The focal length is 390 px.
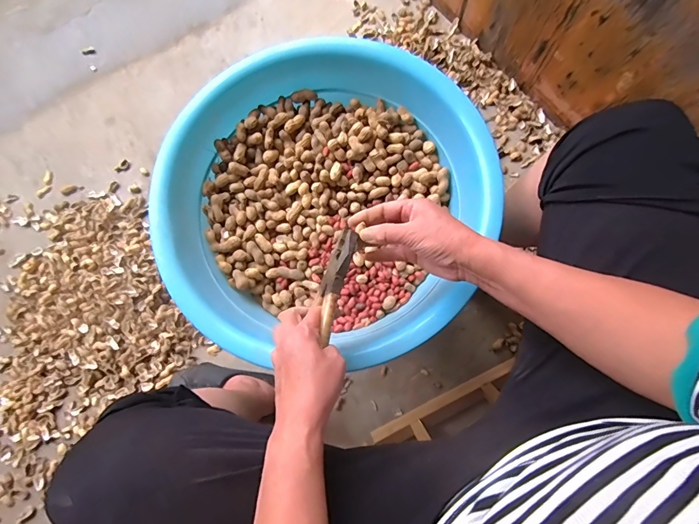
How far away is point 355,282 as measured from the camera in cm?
57.9

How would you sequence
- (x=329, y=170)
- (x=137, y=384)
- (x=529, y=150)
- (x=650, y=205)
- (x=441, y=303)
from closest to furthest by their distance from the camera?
(x=650, y=205)
(x=441, y=303)
(x=329, y=170)
(x=137, y=384)
(x=529, y=150)

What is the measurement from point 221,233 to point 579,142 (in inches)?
18.78

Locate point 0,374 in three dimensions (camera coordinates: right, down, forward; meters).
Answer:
(-0.693, 0.223, 0.777)

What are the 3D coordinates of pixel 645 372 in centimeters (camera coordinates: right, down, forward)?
(22.8, 8.5, 30.0)

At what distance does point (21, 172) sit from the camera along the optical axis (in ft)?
2.917

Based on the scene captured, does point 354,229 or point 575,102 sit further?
point 575,102

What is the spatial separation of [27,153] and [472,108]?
983 millimetres

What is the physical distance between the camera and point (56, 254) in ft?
2.727

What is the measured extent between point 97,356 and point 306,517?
2.174ft

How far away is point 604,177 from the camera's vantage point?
0.389 m

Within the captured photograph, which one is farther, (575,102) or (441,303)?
(575,102)

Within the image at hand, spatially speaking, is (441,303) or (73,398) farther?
(73,398)

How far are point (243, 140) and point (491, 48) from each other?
0.680m

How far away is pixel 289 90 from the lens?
60.3 centimetres

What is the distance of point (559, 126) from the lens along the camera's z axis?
0.899 meters

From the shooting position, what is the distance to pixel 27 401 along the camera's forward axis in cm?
76.1

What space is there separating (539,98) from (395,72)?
514 millimetres

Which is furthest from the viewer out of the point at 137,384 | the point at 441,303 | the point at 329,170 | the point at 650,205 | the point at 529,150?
the point at 529,150

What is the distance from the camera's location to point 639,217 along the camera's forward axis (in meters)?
0.351

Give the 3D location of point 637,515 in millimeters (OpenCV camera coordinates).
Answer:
(149, 131, 202)

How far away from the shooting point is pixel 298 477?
1.000 ft

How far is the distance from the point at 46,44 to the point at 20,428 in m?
0.908
